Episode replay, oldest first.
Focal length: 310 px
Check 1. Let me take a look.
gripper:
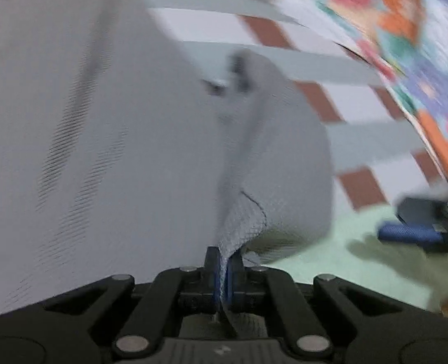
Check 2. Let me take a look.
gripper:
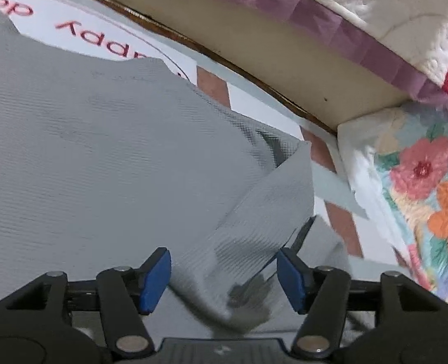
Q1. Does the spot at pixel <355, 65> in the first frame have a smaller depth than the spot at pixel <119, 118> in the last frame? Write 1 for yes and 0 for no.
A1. 0

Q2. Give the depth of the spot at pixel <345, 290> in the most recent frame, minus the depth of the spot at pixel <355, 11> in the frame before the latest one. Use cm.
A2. -47.6 centimetres

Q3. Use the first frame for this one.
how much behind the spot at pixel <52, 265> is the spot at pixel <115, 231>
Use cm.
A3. 2.6 centimetres

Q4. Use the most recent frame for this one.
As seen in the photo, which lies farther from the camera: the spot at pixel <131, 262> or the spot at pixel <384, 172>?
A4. The spot at pixel <384, 172>

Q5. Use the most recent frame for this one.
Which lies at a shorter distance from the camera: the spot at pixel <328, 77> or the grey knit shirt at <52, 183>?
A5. The grey knit shirt at <52, 183>

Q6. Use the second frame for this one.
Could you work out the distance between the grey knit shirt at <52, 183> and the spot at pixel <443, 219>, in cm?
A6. 69.9 centimetres

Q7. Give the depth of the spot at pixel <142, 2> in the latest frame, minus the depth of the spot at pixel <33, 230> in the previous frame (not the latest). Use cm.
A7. 13.5 centimetres

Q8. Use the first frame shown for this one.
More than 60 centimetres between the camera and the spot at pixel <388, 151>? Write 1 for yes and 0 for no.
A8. 0

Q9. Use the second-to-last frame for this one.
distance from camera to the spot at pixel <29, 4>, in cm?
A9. 27.9 centimetres

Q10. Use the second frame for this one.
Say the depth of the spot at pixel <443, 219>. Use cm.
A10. 54.5 centimetres

